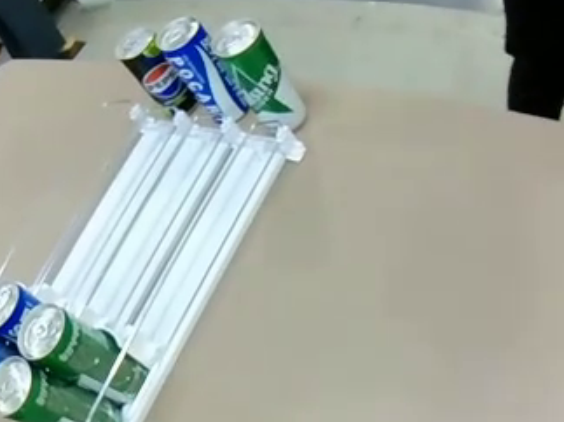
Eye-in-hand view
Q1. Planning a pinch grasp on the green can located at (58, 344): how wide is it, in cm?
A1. 5.2 centimetres

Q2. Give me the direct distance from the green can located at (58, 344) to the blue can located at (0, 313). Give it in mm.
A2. 83 millimetres

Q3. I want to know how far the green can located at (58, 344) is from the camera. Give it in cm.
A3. 50.6 centimetres

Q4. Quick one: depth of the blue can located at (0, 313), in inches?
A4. 21.5 inches

